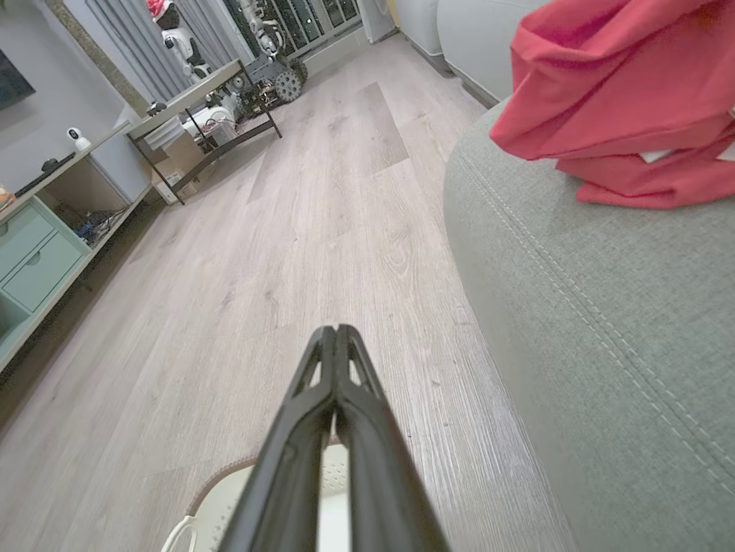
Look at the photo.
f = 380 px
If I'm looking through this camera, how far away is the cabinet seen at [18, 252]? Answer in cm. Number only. 134.2
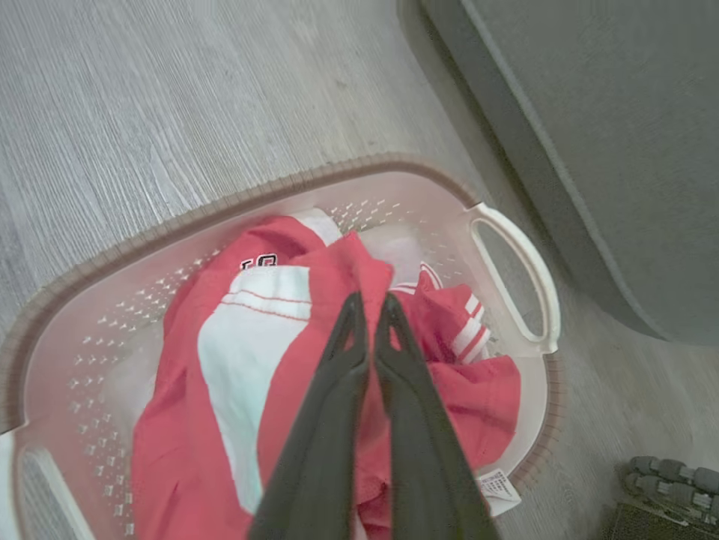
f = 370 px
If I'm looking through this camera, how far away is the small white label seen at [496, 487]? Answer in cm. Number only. 21.9
